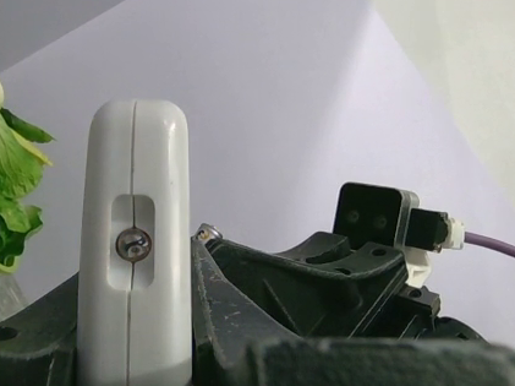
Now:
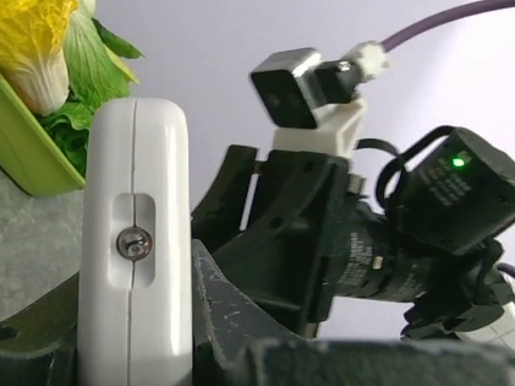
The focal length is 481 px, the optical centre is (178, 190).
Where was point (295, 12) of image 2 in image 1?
[196, 89]
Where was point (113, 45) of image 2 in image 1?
[24, 132]
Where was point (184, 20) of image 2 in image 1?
[94, 103]
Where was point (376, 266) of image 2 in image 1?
hidden
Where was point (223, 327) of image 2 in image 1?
on the gripper
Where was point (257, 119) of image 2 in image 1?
hidden
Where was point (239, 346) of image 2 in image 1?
on the gripper
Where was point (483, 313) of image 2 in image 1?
hidden
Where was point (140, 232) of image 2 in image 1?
moved
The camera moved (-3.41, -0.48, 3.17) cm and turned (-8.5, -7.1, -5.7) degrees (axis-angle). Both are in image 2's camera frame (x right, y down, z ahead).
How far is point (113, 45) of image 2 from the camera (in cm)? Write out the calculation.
Match in image 1: (24, 132)
Lens distortion: small
Without the rotation = (24, 132) rotated by (8.5, 7.1, 5.7) degrees = (94, 48)
Shift in x = 94 - 113 = -19 px
Pixels from centre = 94 - 178 = -84 px
Depth = (focal length × move right - pixels from centre × move ahead) / shift = (481 × (-3.41) - (-84) × 3.17) / (-19) = (-1640.21 - (-266.28)) / (-19) = -1373.93 / (-19) = 72.3 cm
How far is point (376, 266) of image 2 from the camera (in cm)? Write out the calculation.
Match in image 1: hidden, so can't triangulate
Depth by eye ≈ 27.5 cm
